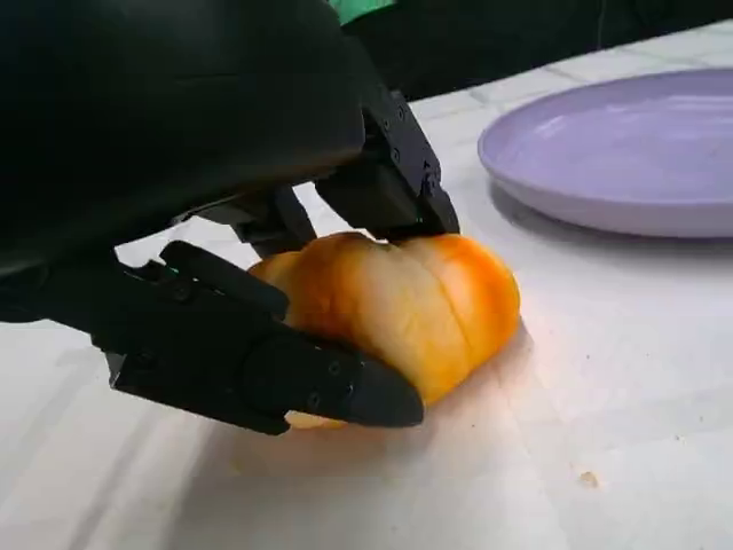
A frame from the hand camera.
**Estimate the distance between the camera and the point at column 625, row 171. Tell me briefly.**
Looks like 25.5 centimetres.

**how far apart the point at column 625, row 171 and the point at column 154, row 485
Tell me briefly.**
Just about 27.3 centimetres.

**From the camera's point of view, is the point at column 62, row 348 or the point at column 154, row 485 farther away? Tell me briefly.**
It's the point at column 62, row 348.

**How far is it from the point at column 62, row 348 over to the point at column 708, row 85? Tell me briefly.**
Roughly 41.2 centimetres.

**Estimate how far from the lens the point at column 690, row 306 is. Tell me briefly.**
Close to 15.1 centimetres.

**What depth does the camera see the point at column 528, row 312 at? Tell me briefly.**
That's 17.0 centimetres.

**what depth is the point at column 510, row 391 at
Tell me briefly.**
Around 14.1 centimetres.

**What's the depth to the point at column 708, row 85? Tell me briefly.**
Looks like 28.8 centimetres.

